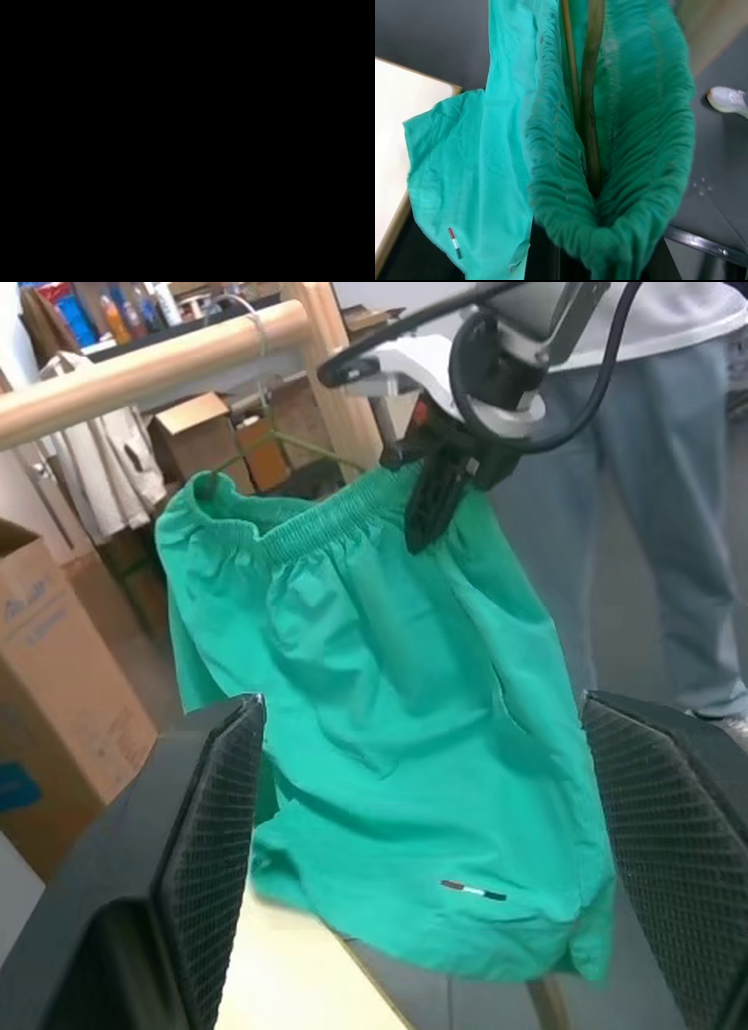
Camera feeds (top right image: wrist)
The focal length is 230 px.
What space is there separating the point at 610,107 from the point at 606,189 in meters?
0.044

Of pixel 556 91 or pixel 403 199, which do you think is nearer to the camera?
pixel 556 91

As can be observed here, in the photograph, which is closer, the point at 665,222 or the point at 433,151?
the point at 665,222

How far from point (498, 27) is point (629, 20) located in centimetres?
15.2

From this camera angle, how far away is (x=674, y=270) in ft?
0.198

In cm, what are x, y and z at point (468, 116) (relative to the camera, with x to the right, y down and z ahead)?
(-11.2, -3.0, 28.5)

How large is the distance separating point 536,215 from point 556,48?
0.207 ft

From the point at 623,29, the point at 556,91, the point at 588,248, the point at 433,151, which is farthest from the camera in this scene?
the point at 433,151

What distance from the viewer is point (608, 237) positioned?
6.0cm

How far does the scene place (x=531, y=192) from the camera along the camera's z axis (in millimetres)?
64

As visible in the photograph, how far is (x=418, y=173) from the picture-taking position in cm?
26.2

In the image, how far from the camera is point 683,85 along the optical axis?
0.078 m

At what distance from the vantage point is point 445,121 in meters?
0.279

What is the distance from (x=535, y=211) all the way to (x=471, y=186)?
0.726 ft

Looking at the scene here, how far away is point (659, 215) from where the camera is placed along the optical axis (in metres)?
0.063

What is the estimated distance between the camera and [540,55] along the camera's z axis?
9.1cm

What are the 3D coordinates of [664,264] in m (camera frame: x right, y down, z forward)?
(0.028, 0.033, 0.060)

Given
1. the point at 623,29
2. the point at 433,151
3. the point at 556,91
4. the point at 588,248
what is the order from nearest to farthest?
the point at 588,248 < the point at 556,91 < the point at 623,29 < the point at 433,151

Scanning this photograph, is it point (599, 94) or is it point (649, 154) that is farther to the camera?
point (599, 94)

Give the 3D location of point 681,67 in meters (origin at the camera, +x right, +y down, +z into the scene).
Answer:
(0.045, -0.026, 0.083)

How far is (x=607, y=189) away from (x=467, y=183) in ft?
0.746

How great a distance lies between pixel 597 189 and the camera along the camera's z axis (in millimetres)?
78

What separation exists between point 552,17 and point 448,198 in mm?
234
